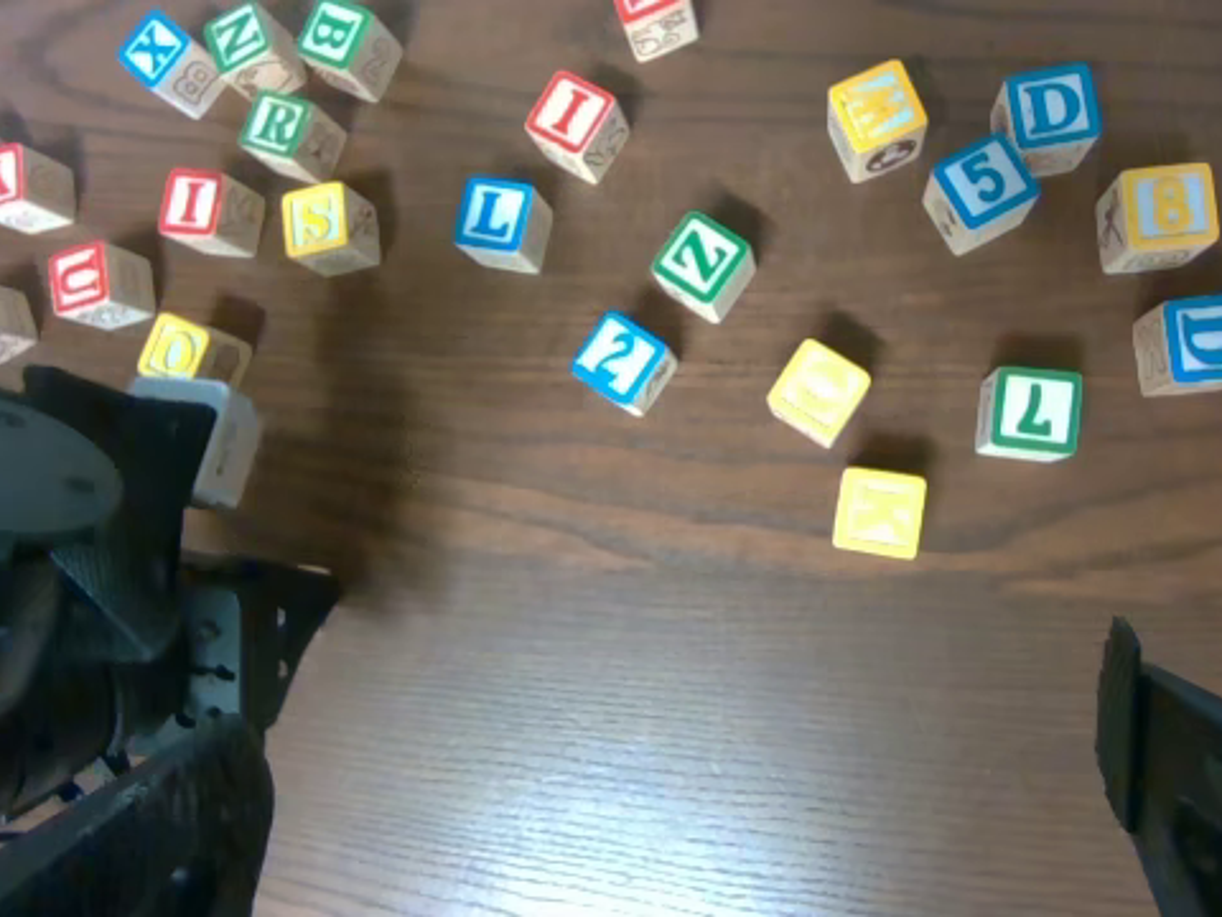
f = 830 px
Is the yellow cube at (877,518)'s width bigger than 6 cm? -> nope
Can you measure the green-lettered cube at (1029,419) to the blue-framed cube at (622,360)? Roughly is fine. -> About 15 cm.
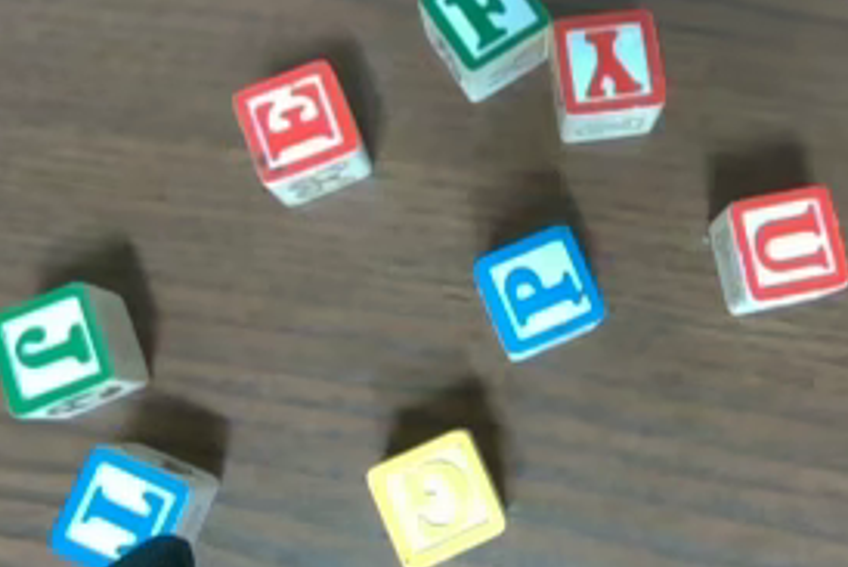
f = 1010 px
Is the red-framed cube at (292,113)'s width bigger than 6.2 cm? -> nope
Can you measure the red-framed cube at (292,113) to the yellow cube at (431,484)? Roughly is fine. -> About 11 cm.
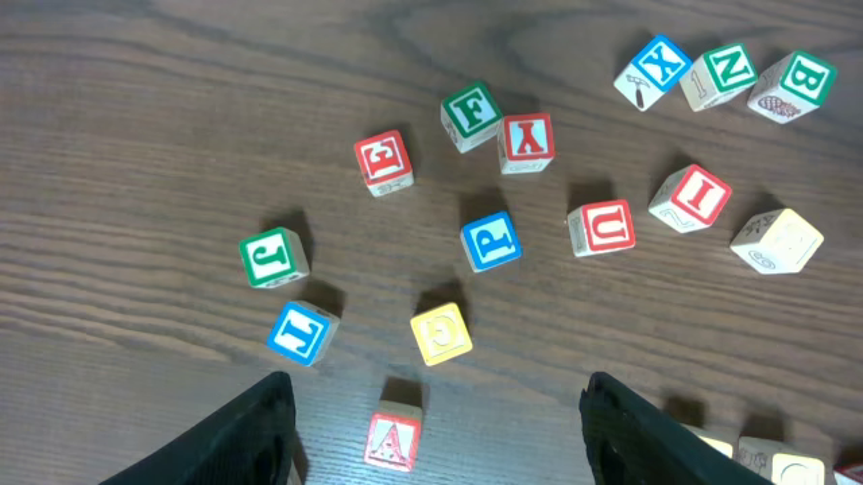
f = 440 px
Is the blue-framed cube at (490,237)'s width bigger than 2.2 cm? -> yep
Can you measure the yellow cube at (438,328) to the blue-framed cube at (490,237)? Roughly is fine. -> About 6 cm.
